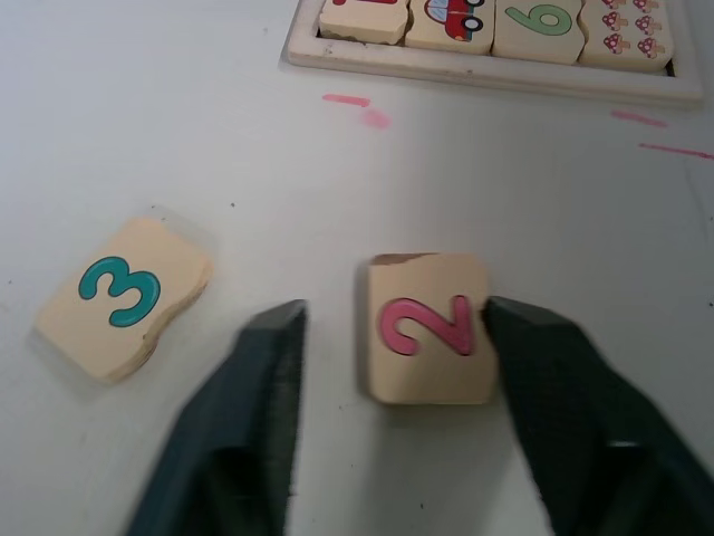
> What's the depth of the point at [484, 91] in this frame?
0.136 meters.
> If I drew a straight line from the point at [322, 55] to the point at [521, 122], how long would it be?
0.066 meters.
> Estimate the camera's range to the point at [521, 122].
0.131 meters.
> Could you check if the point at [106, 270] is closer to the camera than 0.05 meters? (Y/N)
N.
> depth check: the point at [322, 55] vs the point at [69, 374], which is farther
The point at [322, 55].
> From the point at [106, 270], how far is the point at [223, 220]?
0.031 meters.
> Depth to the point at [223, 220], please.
0.116 meters.
